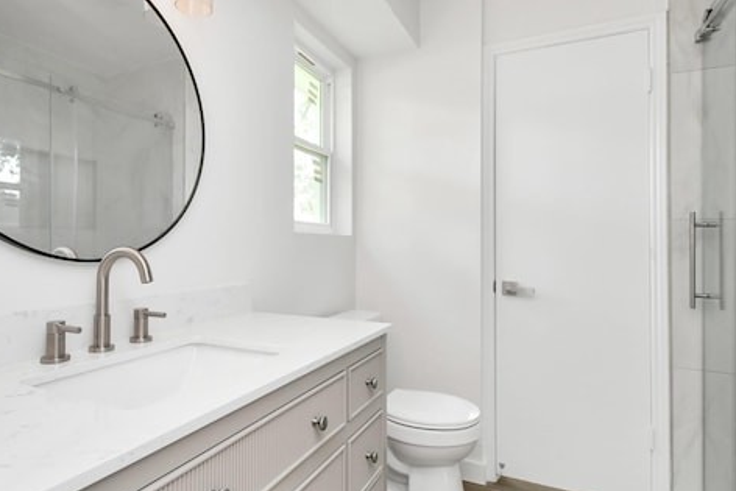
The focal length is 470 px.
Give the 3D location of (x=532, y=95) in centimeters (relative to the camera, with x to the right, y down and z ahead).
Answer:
(81, -75, 241)

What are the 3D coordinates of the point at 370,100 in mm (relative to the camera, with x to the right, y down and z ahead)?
(6, -841, 2707)

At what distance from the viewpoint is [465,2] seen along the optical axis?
2.48 metres

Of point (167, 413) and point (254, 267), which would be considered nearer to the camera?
point (167, 413)

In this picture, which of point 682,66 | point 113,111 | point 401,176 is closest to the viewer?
point 113,111

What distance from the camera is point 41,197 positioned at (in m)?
1.02

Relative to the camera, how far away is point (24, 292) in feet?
3.24

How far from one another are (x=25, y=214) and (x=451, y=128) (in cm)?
201

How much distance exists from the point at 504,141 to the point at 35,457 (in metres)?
2.34

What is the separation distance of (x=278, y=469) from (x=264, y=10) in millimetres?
1675

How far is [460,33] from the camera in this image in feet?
8.17

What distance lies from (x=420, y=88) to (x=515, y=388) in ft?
5.41

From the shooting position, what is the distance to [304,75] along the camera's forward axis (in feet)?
8.13

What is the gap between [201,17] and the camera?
1517 millimetres

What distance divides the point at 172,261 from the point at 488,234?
1.63 m

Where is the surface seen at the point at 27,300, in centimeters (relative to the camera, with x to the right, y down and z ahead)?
(-76, 12, 99)

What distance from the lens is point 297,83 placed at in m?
2.41

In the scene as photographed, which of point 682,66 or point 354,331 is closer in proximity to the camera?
point 354,331

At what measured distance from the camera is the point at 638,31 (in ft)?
7.34

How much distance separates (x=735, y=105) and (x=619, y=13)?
0.71m

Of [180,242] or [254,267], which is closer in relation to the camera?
[180,242]

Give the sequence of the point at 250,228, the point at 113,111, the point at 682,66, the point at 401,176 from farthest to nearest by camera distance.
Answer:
the point at 401,176, the point at 682,66, the point at 250,228, the point at 113,111

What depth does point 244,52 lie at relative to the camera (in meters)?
1.73
